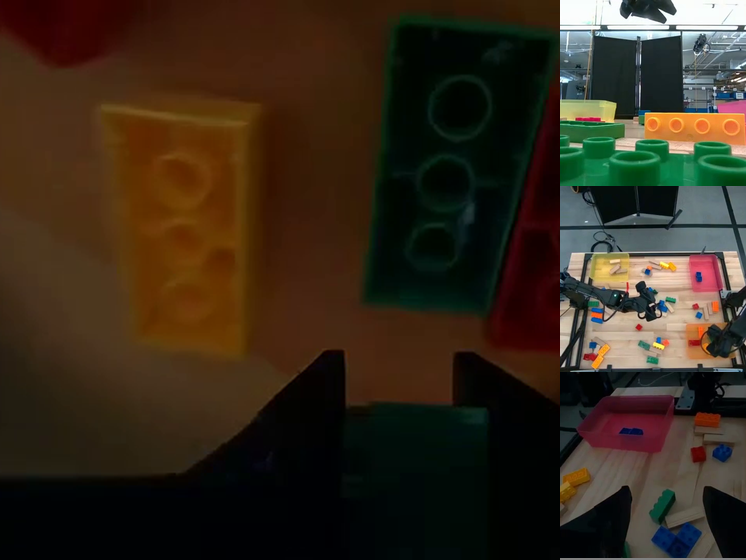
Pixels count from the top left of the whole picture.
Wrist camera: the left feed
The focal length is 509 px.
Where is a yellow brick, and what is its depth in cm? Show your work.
Position in the image: (181, 221)
Endpoints: (122, 228), (258, 228)
Span in pixels = 258 − 122 = 136 px
Real span ≈ 3.3 cm
Distance from the camera = focal length × real span ÷ span in pixels = 509 × 3.3 ÷ 136 = 12.4 cm
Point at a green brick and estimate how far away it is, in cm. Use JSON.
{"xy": [412, 431], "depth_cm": 8.0}
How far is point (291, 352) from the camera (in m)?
0.166
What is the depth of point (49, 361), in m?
0.179
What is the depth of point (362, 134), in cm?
12.8
